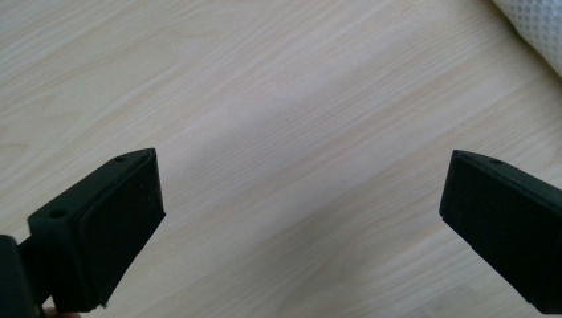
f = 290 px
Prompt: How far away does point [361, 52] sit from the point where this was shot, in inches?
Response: Looks like 6.6 in.

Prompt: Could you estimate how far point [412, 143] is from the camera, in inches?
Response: The camera is 6.1 in from point [412, 143].

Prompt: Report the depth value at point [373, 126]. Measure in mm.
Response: It's about 160 mm away.

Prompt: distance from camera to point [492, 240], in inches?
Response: 2.9 in or so.

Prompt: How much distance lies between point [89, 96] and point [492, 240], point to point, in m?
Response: Roughly 0.224 m in a straight line.

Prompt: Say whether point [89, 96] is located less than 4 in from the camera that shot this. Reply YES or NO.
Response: NO.

